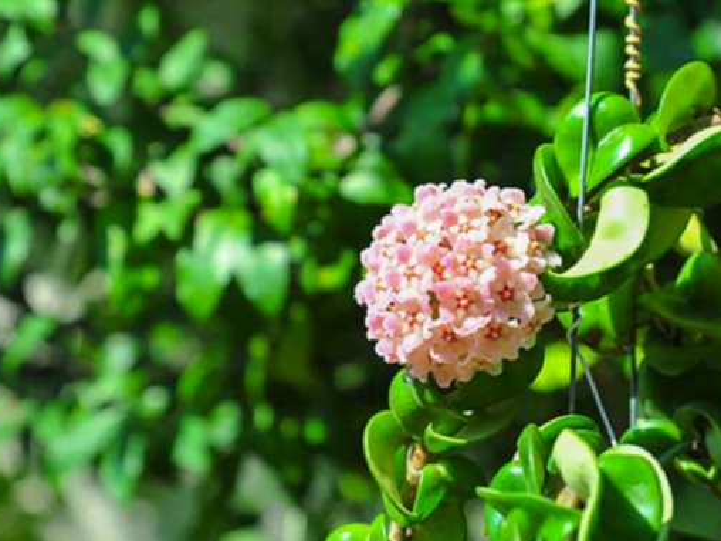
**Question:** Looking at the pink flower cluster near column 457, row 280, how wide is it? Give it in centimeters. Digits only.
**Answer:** 7.2

